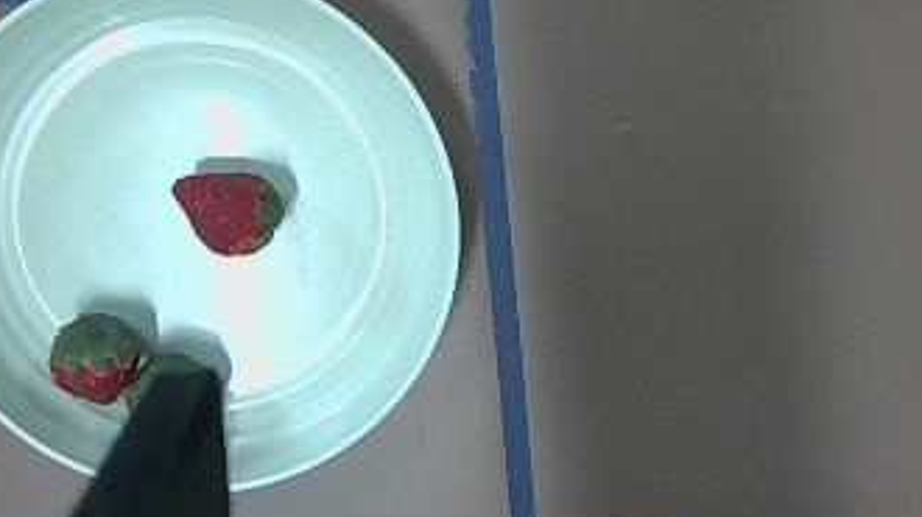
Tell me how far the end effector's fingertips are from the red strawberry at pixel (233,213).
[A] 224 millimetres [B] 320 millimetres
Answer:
[B]
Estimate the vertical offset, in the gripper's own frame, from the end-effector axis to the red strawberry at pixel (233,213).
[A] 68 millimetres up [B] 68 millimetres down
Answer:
[B]
